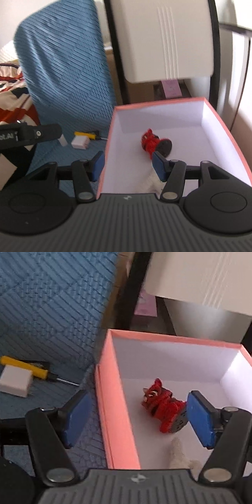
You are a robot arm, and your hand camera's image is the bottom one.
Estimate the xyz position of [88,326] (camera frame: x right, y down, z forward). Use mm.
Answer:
(-69, -92, 478)

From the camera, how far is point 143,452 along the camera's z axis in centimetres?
43.5

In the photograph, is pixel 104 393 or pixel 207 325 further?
pixel 207 325

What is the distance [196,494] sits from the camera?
2.32 inches

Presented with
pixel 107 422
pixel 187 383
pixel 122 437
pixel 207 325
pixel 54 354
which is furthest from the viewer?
pixel 207 325

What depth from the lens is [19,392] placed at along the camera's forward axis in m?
0.449

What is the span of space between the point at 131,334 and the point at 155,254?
147 mm

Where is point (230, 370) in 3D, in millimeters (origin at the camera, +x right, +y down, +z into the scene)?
(247, -14, 608)

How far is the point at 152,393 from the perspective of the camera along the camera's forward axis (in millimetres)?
488

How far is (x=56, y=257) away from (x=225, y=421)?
39.6 cm

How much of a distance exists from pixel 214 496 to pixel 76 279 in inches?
16.77

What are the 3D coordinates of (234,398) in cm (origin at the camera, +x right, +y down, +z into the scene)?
(25.3, 5.2, 59.6)

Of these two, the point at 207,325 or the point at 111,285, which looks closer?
the point at 111,285

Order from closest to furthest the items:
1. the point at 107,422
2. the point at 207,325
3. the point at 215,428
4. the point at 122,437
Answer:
the point at 215,428, the point at 122,437, the point at 107,422, the point at 207,325

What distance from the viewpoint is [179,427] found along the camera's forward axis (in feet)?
1.591

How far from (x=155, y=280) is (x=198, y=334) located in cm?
72.3

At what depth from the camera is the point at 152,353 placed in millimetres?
515

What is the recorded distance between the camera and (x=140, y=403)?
0.511m

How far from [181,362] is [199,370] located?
0.060 meters

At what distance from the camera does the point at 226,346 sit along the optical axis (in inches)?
22.22

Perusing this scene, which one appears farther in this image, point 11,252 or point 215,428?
point 11,252

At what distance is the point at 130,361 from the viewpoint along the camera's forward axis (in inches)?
20.16

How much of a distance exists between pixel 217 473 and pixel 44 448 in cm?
5.0
